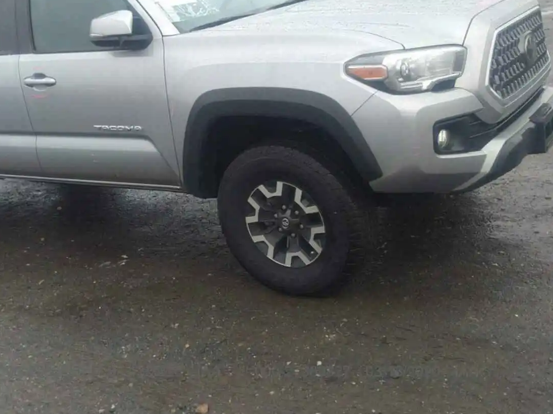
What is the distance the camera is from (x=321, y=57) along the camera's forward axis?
3771 millimetres

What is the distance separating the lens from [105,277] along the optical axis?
200 inches

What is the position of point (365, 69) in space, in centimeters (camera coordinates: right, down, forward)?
(42, -65, 366)

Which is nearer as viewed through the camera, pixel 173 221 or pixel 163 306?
pixel 163 306

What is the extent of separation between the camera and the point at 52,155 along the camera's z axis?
16.2ft

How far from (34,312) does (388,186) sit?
233 cm

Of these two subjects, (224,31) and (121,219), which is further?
(121,219)

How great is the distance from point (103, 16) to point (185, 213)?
210 centimetres

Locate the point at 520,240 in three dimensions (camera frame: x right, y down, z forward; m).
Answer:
(1.47, 0.20, 4.77)

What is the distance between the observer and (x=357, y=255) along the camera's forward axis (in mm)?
4044

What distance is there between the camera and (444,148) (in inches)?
145

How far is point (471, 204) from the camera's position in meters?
5.47

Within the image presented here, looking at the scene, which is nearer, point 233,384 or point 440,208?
point 233,384

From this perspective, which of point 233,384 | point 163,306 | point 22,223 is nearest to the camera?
point 233,384

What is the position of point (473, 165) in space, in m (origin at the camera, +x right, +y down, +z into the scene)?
(0.94, -0.20, 3.73)

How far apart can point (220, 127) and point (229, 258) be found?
3.89 feet

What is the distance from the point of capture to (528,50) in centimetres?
440

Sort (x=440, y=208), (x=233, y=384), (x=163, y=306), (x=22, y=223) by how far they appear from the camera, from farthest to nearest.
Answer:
(x=22, y=223) > (x=440, y=208) > (x=163, y=306) > (x=233, y=384)

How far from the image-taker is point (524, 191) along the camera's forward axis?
5587 millimetres

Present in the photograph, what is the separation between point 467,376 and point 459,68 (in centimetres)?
144

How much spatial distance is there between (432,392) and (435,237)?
167cm

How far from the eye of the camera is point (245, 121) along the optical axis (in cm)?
417

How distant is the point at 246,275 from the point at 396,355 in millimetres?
1342
